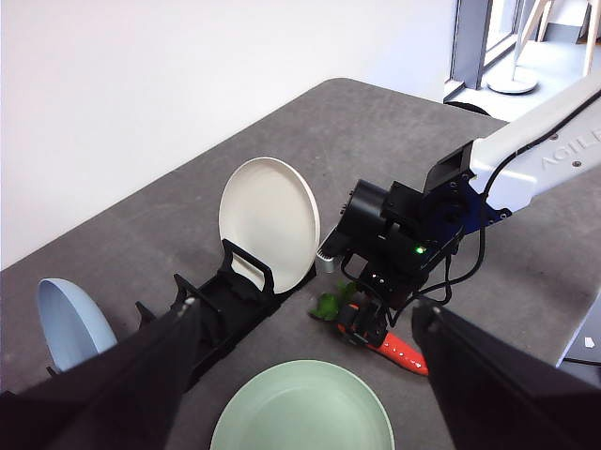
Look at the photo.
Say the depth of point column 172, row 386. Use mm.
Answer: The depth is 109 mm.
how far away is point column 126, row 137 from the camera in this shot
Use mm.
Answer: Somewhere near 828 mm.
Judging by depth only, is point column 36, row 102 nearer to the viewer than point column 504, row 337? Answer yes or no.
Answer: No
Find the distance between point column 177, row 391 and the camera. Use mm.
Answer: About 113 mm.
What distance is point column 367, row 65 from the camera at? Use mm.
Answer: I'd say 1299 mm.
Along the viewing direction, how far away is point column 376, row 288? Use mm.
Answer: Roughly 484 mm.
